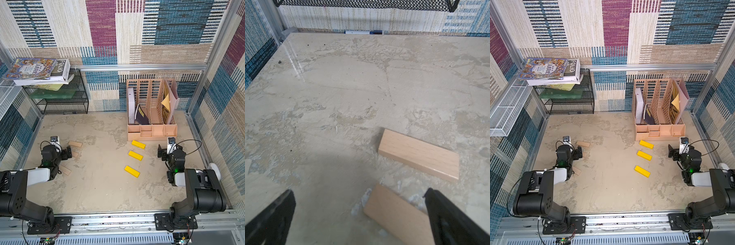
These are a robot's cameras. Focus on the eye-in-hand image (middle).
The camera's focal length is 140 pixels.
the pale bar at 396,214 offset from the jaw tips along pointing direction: 0.7in
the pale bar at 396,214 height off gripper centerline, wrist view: 1.9in down
